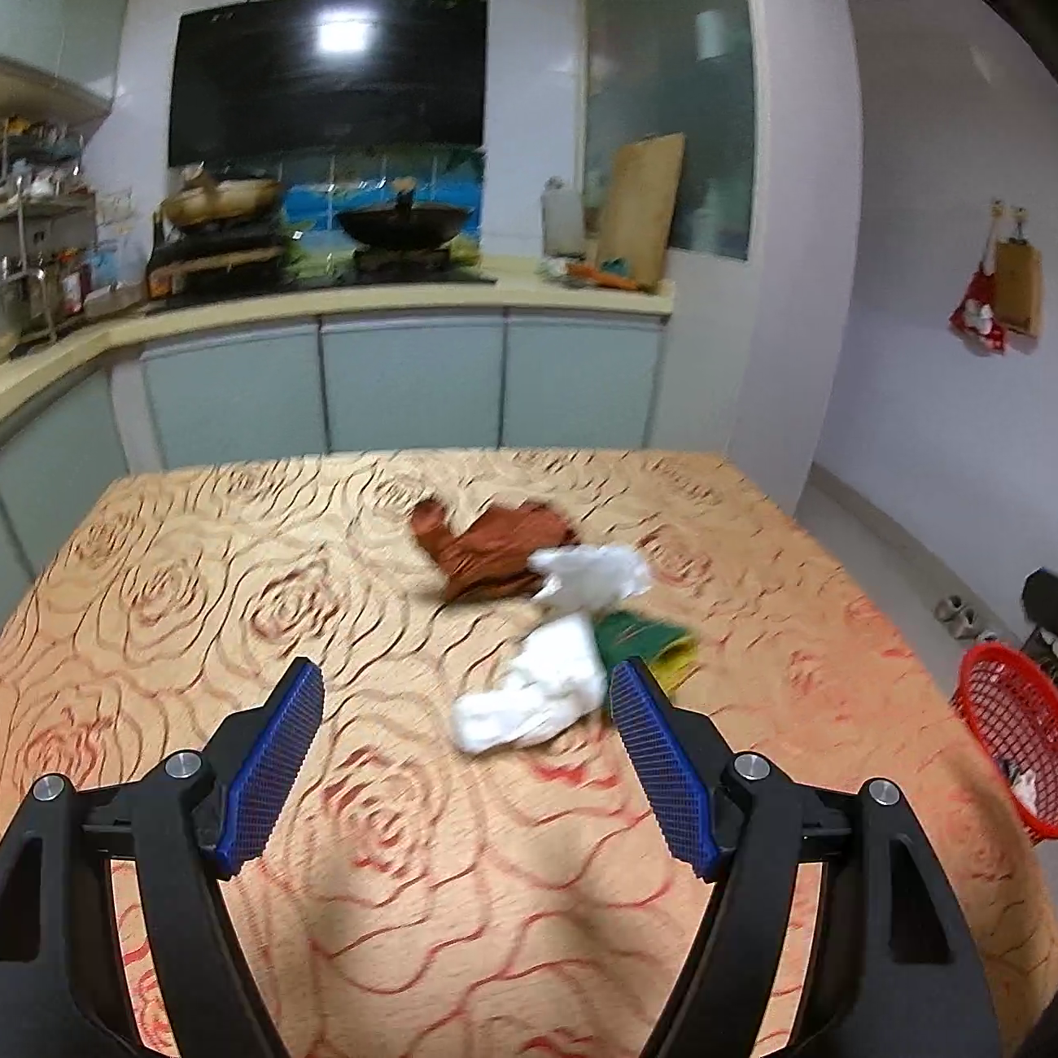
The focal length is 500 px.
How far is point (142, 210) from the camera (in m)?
0.955
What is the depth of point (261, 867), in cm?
15.8
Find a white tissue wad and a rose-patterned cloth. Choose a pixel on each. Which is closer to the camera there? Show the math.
White tissue wad: at (588, 578), depth: about 24.2 cm
Rose-patterned cloth: at (430, 902), depth: about 15.4 cm
Depths: 15.4 < 24.2
Closer to the camera: rose-patterned cloth
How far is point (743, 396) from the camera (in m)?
0.823
